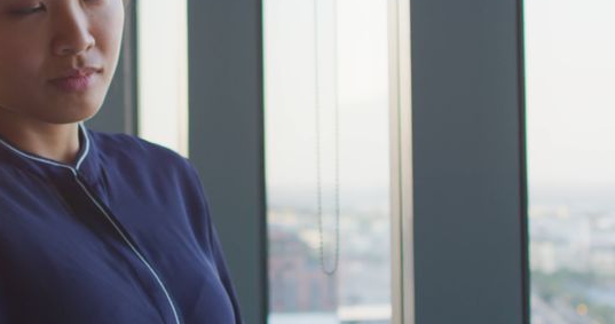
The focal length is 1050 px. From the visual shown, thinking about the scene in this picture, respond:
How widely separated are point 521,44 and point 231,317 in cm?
39

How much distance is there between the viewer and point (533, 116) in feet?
3.44

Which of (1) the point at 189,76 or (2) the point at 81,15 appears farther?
(1) the point at 189,76

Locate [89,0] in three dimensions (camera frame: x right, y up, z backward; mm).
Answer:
(-189, 140, -896)

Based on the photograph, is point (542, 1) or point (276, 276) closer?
point (542, 1)

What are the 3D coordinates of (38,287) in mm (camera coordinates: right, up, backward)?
(-207, -97, -797)

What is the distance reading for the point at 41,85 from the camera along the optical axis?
87cm

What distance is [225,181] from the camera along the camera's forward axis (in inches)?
70.1

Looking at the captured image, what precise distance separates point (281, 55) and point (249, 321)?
456 millimetres

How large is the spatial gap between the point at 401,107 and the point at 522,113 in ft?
0.39

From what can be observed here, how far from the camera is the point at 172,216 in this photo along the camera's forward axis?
3.20 feet

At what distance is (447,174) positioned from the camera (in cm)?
106

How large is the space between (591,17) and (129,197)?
45cm

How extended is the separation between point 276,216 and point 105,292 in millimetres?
937

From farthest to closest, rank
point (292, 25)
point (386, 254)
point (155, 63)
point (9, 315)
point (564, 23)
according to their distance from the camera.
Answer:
point (155, 63), point (292, 25), point (386, 254), point (564, 23), point (9, 315)

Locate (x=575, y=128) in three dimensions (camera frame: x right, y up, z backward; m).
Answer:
(0.24, 0.03, -0.98)

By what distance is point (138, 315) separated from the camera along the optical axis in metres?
0.84

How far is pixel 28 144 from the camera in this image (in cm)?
91

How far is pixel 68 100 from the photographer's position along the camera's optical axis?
2.90 feet

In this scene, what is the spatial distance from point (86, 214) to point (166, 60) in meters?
1.27

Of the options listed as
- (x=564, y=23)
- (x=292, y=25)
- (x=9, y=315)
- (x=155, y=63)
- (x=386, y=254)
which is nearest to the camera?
(x=9, y=315)

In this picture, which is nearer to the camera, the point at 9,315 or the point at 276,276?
the point at 9,315

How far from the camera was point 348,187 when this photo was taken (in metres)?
1.43
